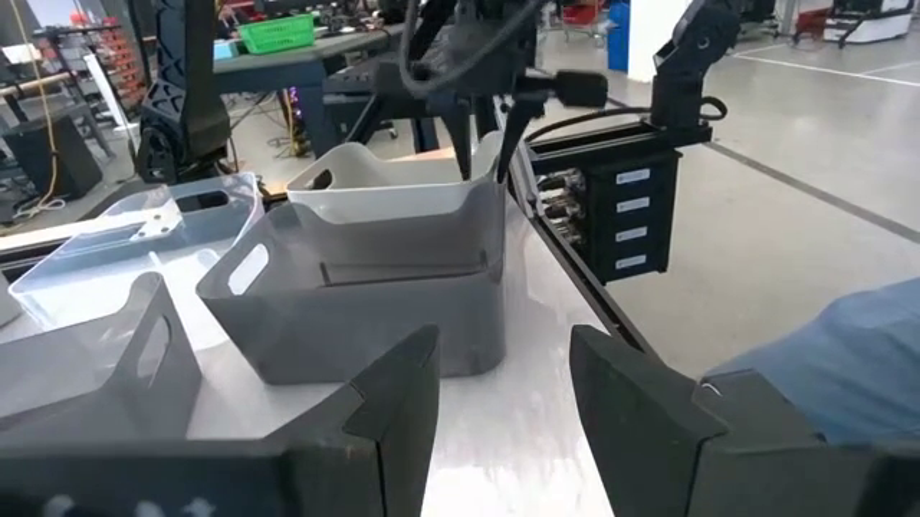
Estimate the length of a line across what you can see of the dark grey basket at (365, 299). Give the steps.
Actual size: about 19.0 cm
Opposite edges: (198, 292), (500, 278)
Size in the image = sqrt((500 - 198)^2 + (292 - 278)^2) = 302 px
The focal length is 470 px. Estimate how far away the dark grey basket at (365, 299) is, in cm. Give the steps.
Depth = focal length * actual size / size in the image = 470 * 19.0 / 302 = 29.6 cm
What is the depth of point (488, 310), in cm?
27.7
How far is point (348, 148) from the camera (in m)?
0.494
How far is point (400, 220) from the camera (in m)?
0.382
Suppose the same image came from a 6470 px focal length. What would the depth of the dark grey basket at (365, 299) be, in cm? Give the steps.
Depth = focal length * actual size / size in the image = 6470 * 19.0 / 302 = 407.1 cm
